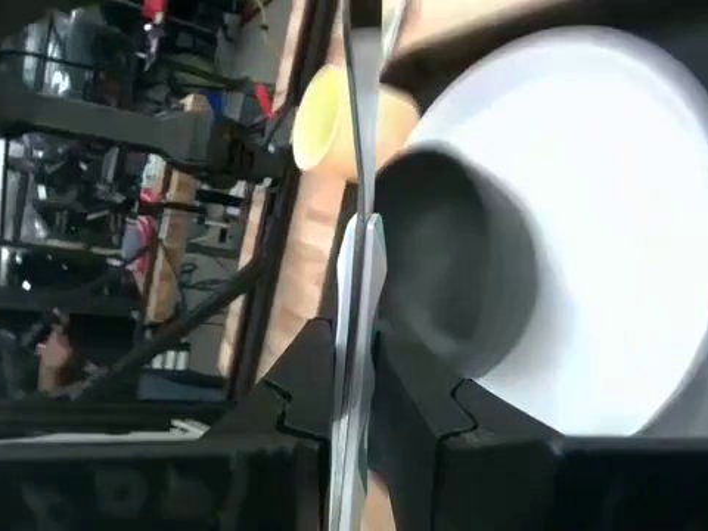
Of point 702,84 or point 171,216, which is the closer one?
point 702,84

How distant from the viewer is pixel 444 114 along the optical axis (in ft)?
1.214

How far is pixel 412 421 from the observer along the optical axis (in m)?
0.069

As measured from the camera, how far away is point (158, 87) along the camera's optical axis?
3.828 meters

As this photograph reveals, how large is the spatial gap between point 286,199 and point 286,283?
11.5cm

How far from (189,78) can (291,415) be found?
4226 mm

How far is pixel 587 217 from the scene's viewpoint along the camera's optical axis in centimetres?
27.6

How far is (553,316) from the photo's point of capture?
0.286 m

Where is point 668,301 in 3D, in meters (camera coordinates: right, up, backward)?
(0.144, -0.017, -0.232)

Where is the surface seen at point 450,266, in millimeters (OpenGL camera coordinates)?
(65, 0, -336)

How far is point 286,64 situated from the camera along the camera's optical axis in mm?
728

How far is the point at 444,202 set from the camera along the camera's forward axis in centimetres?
32.0

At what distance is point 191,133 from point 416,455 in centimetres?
57.5

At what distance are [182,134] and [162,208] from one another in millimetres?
1064

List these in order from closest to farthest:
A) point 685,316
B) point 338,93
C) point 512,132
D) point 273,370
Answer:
point 273,370 < point 685,316 < point 512,132 < point 338,93

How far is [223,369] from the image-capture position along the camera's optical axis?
770mm

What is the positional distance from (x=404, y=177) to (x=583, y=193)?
10.4cm

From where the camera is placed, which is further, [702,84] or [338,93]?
[338,93]

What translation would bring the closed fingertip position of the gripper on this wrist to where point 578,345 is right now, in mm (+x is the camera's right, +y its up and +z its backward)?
(119, -25, -160)

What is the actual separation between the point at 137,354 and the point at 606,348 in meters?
0.535

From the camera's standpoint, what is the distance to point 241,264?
803mm

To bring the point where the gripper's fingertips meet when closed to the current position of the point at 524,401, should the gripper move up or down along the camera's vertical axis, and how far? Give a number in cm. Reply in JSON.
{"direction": "down", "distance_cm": 6.3}

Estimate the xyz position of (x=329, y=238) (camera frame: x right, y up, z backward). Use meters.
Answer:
(-0.029, 0.031, -0.553)

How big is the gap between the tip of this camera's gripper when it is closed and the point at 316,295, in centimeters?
45.1

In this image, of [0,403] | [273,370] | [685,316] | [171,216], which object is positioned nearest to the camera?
[273,370]

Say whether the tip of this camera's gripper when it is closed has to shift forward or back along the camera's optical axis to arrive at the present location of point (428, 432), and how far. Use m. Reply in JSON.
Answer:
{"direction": "back", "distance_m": 0.046}

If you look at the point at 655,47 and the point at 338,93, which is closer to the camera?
the point at 655,47
